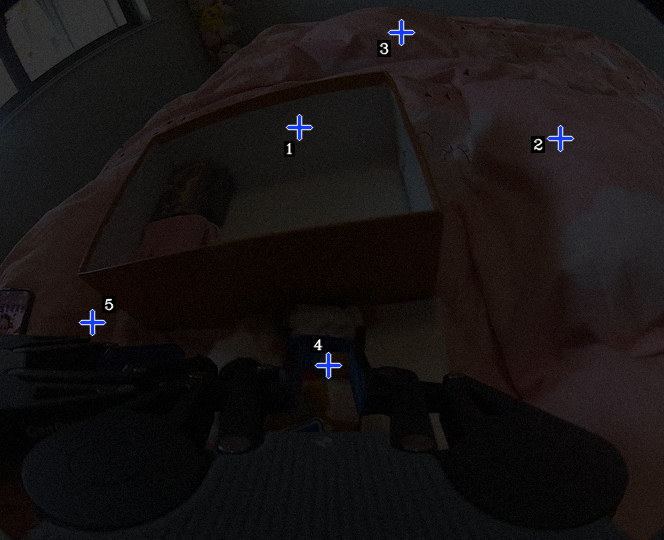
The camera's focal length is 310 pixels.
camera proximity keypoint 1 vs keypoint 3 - keypoint 1
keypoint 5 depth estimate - 25 cm
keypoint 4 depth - 18 cm
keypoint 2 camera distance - 20 cm
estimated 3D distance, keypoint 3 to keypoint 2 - 46 cm
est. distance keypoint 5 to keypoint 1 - 31 cm
